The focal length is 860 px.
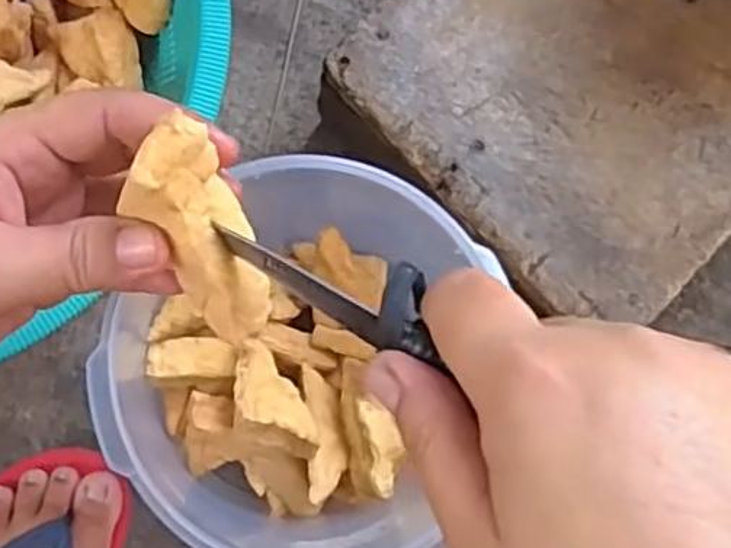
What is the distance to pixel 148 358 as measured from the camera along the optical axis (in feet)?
1.698

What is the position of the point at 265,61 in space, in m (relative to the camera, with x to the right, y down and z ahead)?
(-0.079, -0.166, 0.652)

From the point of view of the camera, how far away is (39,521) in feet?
1.769

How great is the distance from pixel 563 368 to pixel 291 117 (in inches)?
19.22

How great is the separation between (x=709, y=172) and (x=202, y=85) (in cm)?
31.2

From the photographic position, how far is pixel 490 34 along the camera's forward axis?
53.6 cm

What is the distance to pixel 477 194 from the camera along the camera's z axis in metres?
0.518

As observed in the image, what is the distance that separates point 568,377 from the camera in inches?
7.30

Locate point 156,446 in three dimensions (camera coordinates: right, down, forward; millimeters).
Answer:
(-130, 104, 535)

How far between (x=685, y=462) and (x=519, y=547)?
3.5 centimetres

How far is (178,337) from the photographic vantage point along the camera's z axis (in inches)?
20.57

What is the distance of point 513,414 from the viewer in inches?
7.34

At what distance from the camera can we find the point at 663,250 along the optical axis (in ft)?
1.728

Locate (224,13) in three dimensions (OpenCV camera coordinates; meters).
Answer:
(-0.072, -0.132, 0.419)

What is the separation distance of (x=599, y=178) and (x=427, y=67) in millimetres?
121

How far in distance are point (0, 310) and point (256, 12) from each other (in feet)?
1.561

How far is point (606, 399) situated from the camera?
0.182 meters

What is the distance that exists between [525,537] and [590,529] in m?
0.013
